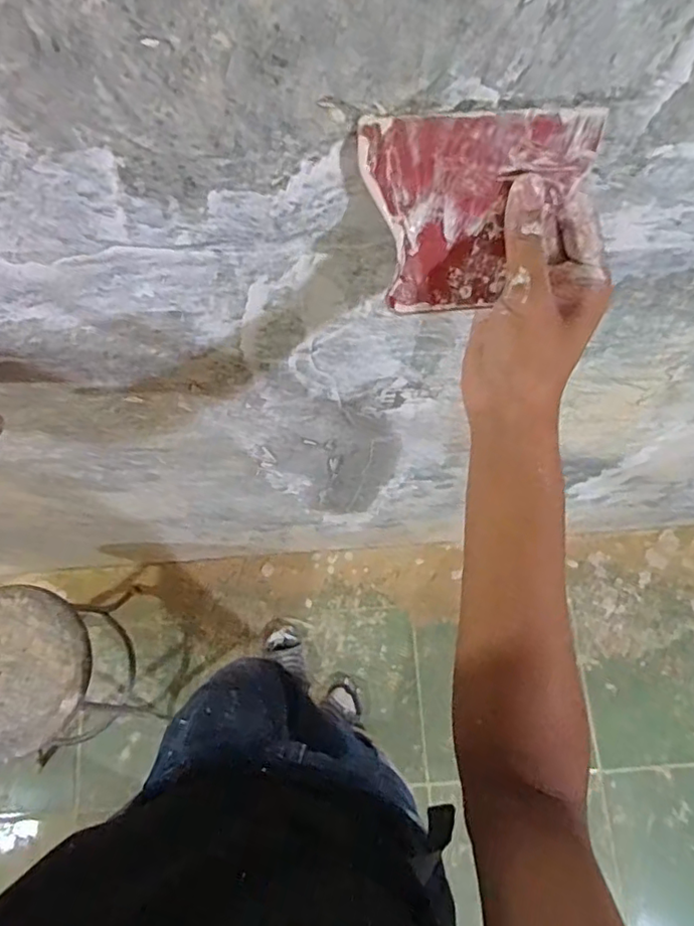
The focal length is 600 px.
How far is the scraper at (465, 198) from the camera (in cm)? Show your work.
Edge pixels: (357, 135), (602, 135)
Real size: about 13.4 cm
Apparent size = 602 - 357 = 245 px
Distance from the camera = focal length * real size / apparent size = 600 * 13.4 / 245 = 32.8 cm
